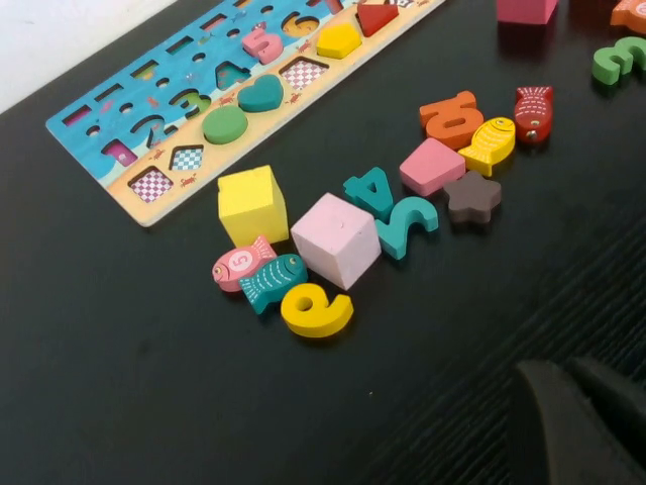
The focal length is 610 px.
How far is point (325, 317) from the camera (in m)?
0.35
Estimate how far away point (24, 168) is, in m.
0.53
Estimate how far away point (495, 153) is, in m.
0.38
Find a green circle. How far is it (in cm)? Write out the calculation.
Position in the image: (225, 123)
Edges: (204, 135), (244, 114)
Apparent span = sqrt((244 - 204)^2 + (135 - 114)^2) = 45 px
Real span ≈ 3.6 cm
Depth = focal length * real span / apparent span = 610 * 3.6 / 45 = 48.8 cm
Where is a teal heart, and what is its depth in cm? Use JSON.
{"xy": [263, 96], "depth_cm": 49.0}
